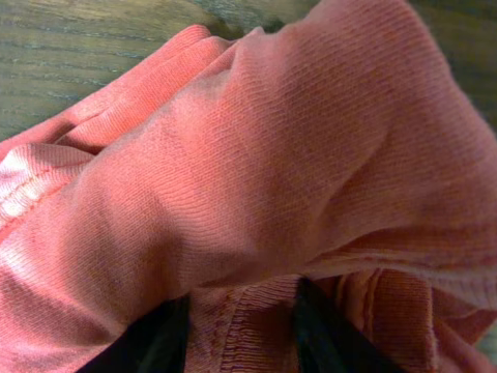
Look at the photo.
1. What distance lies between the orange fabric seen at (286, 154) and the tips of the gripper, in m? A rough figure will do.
0.05
